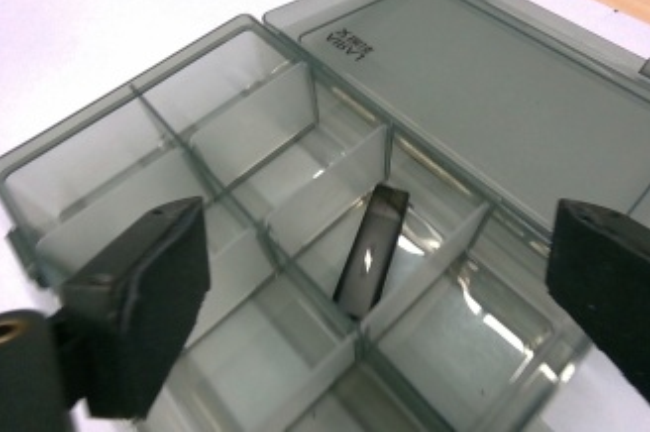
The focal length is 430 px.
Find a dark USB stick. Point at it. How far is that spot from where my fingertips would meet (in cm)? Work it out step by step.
Where the fingertips would meet: at (374, 218), depth ≈ 11.2 cm
Dark USB stick: at (359, 288), depth ≈ 16.9 cm
Ahead = object depth - fingertip depth = 16.9 - 11.2 = 5.7 cm
Right of the fingertips ≈ -0.1 cm
Down from the fingertips ≈ 3.1 cm
Distance = sqrt(ahead^2 + right^2 + down^2) = sqrt(5.7^2 + (-0.1)^2 + 3.1^2) = 6.5 cm
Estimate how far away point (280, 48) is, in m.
0.20
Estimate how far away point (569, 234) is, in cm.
8.8
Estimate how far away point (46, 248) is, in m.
0.15
